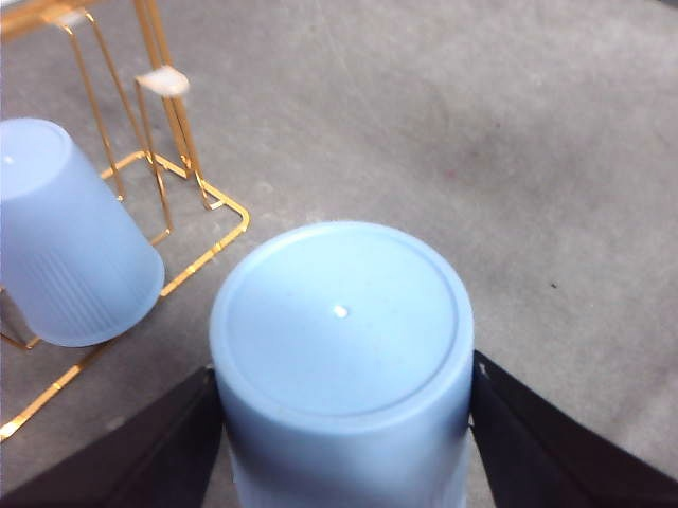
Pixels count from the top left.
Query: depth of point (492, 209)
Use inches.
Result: Roughly 16.3 in
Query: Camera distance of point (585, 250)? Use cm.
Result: Roughly 39.5 cm
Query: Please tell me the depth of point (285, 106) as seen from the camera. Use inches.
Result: Roughly 18.7 in
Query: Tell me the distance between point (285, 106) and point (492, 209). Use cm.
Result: Roughly 22.3 cm
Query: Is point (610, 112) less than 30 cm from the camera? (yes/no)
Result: No
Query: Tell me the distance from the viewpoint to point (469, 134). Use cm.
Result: Roughly 46.8 cm
